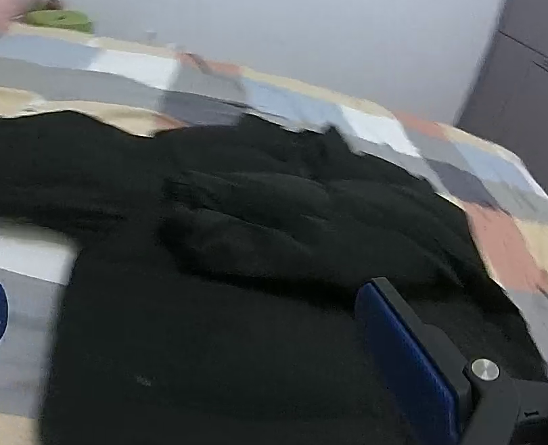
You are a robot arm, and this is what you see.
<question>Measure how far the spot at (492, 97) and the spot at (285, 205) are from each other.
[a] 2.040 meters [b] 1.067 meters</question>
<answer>[a] 2.040 meters</answer>
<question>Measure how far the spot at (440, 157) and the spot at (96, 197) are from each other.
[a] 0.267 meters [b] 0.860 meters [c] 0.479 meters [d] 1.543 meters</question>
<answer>[b] 0.860 meters</answer>
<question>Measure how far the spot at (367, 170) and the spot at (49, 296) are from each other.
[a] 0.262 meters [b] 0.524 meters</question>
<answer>[b] 0.524 meters</answer>
